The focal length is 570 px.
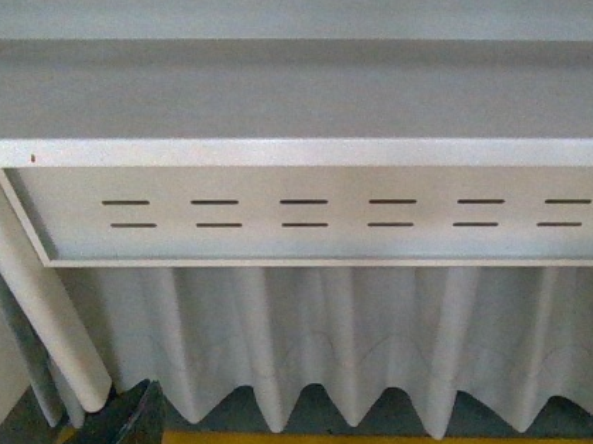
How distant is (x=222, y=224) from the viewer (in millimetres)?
593

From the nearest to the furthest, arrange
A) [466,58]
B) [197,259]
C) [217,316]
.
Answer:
[466,58] → [197,259] → [217,316]

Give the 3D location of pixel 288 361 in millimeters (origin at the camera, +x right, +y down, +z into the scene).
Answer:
(-11, 181, 723)

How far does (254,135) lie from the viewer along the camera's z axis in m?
0.382

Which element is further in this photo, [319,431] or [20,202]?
[319,431]

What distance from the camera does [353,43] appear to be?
21.66 inches

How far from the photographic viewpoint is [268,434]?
2.767 ft

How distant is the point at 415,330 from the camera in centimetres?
70.7

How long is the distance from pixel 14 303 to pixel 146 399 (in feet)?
2.161

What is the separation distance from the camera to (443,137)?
1.223 feet

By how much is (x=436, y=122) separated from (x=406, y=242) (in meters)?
0.227

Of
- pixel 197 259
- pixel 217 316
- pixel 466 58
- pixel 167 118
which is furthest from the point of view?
pixel 217 316

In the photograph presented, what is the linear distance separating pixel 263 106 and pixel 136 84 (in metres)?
0.116

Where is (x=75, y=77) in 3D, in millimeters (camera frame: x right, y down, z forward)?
(-182, -119, 487)

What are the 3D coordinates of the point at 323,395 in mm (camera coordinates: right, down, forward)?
(38, 247, 790)

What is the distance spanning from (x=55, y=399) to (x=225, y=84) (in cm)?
50.4

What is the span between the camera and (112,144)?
38.3cm

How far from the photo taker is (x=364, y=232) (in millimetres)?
595

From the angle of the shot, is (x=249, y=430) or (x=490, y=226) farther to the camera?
(x=249, y=430)

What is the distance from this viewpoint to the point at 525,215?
56.0 centimetres

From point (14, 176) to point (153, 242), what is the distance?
141mm

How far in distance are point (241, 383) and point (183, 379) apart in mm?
83
